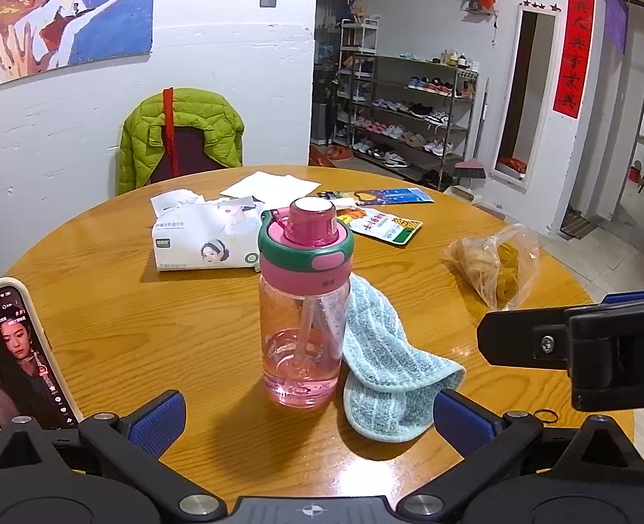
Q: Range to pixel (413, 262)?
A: Looks like 0.572 meters.
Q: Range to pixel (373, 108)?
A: Looks like 3.479 meters.
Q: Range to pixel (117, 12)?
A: Looks like 1.159 meters.
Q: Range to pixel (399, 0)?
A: Looks like 2.855 meters.
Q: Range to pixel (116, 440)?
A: Looks like 0.075 meters.
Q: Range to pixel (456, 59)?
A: Looks like 2.619 meters.
